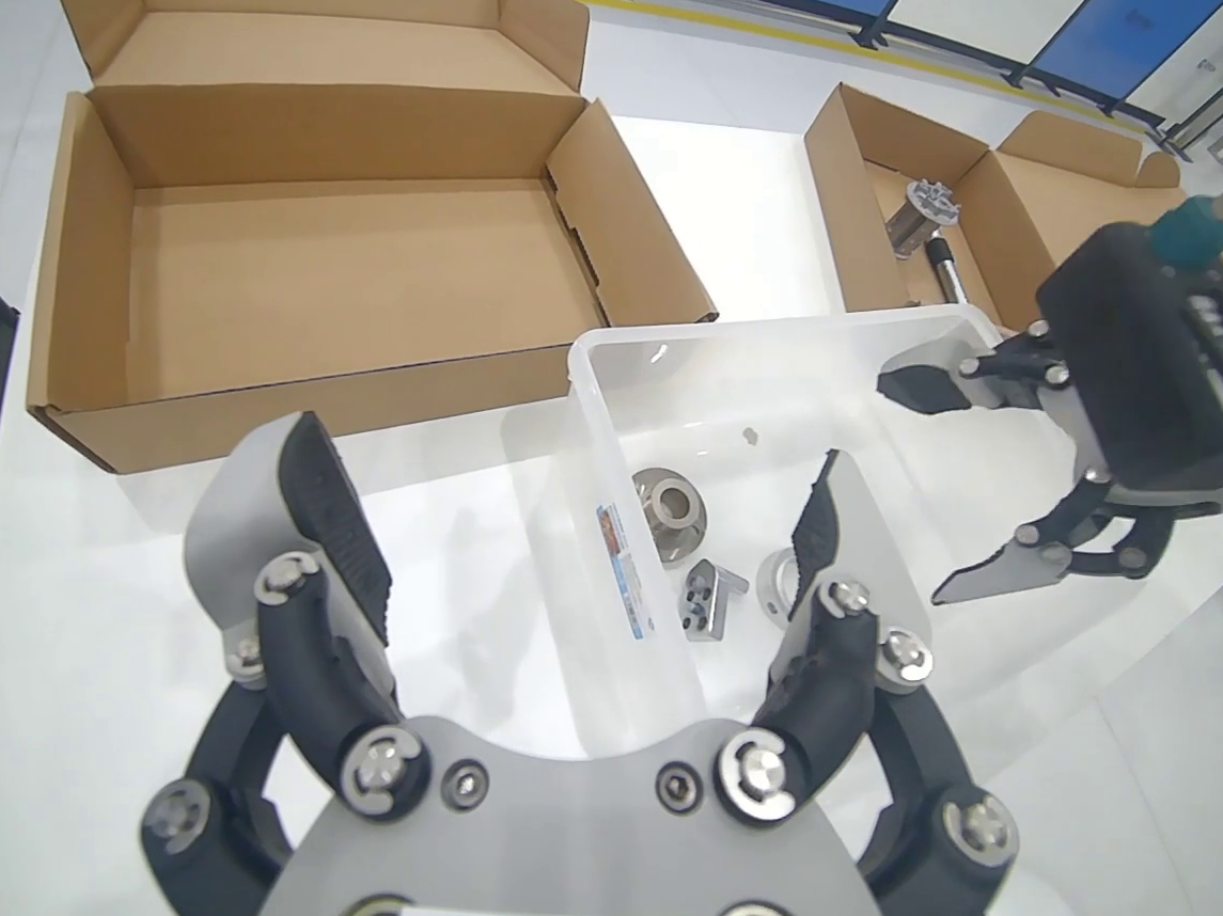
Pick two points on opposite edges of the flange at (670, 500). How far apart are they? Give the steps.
True size ≈ 5.4 cm
Opposite edges: (659, 467), (689, 555)
Size in the image = √((689 - 659)² + (555 - 467)²) = 93 px
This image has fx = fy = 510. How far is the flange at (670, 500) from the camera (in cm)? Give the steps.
Distance from the camera = focal length · true size / size in the image = 510 · 5.4 / 93 = 29.6 cm
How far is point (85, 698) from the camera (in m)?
0.207
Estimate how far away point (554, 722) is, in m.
0.246
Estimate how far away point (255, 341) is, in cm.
29.8
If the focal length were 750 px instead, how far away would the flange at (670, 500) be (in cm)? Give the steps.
Distance from the camera = focal length · true size / size in the image = 750 · 5.4 / 93 = 43.5 cm
